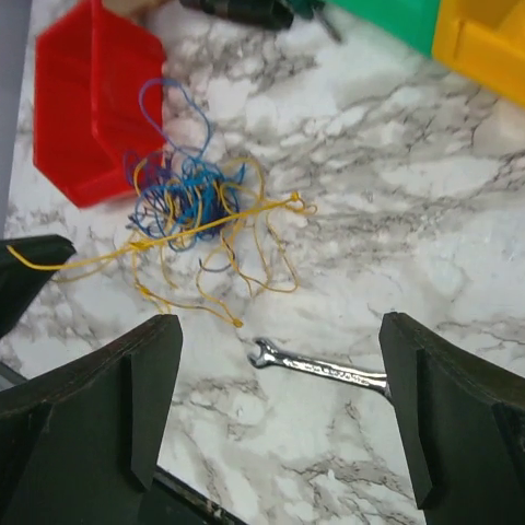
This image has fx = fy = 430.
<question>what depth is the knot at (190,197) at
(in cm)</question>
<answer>The depth is 34.6 centimetres.</answer>
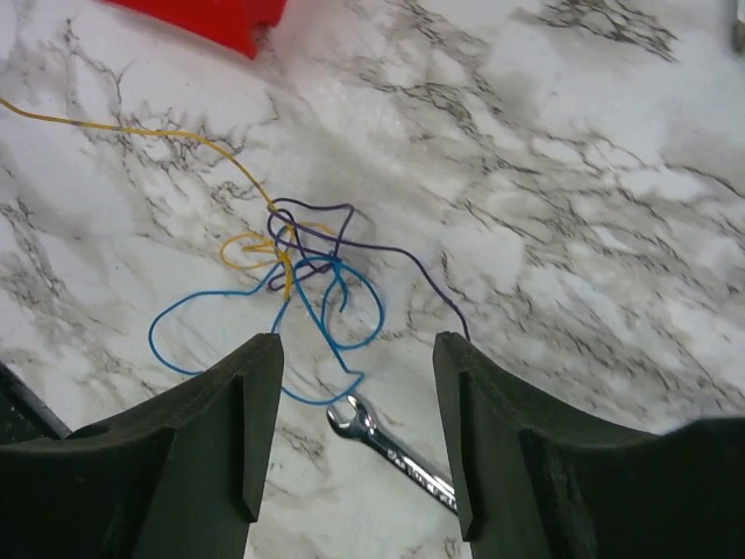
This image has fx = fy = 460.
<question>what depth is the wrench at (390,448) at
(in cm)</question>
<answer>The depth is 24.4 centimetres.</answer>
